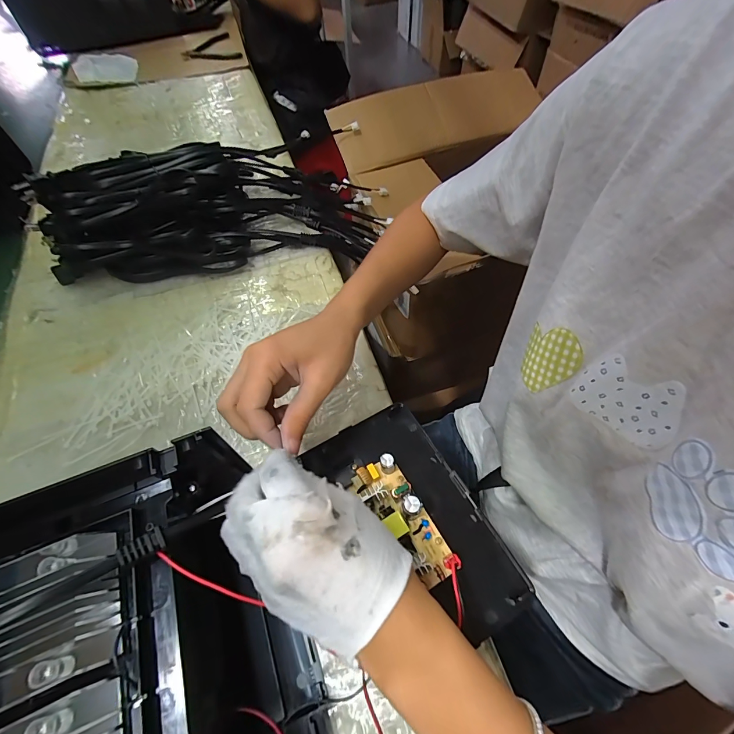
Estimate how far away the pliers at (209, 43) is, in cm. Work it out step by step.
Opposite edges: (182, 53), (241, 53)
Real size parallel to the image plane: about 14.6 cm
Size in the image = 241 - 182 = 59 px
Focal length: about 350 px
Depth = focal length * real size / size in the image = 350 * 14.6 / 59 = 86.6 cm
